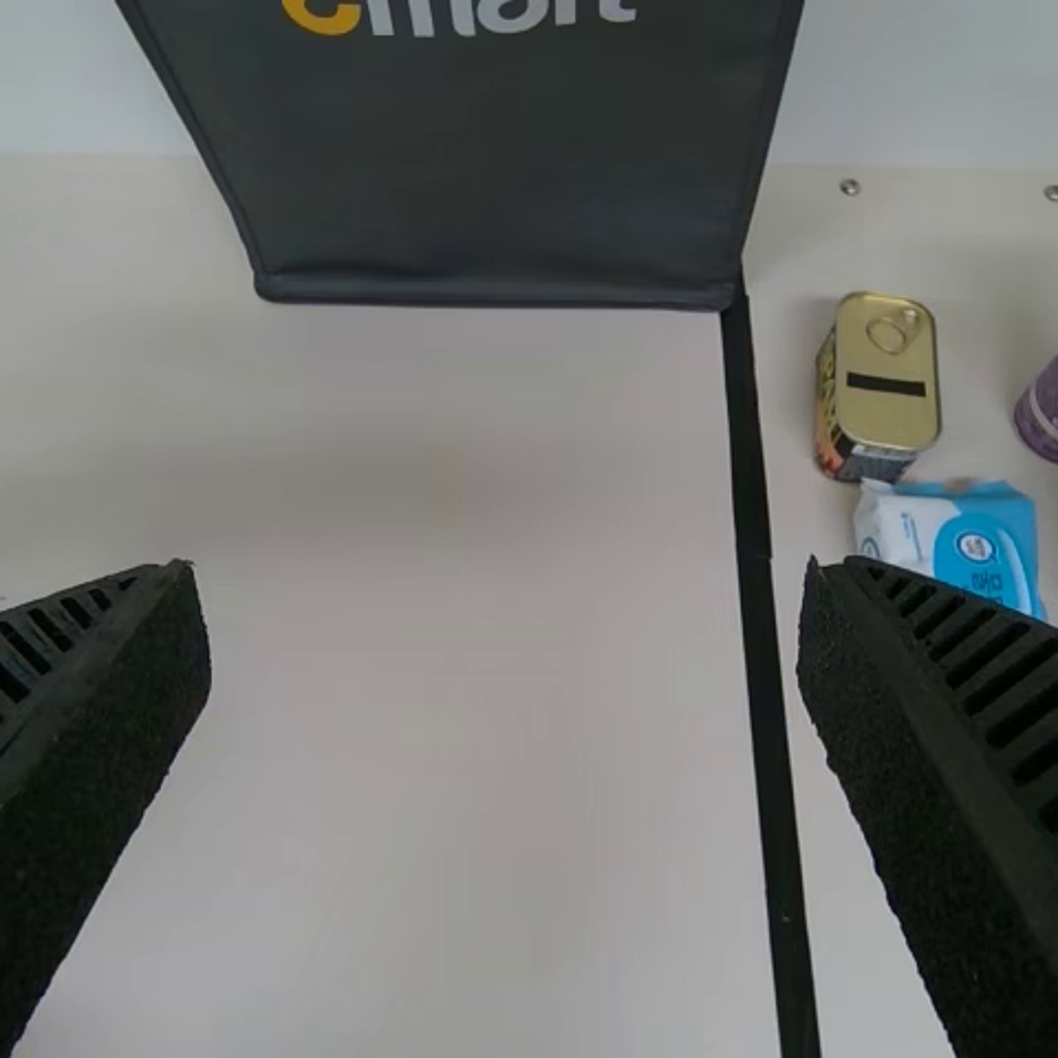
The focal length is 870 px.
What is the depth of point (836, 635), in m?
0.10
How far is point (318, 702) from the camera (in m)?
0.44
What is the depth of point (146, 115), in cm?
56.7
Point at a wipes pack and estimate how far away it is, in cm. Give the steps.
Position in the image: (968, 538)
Edges: (862, 492), (1038, 556)
Apparent span = sqrt((1038 - 862)**2 + (556 - 492)**2) = 187 px
Actual span ~ 9.0 cm
Depth = focal length * actual span / apparent span = 870 * 9.0 / 187 = 41.9 cm
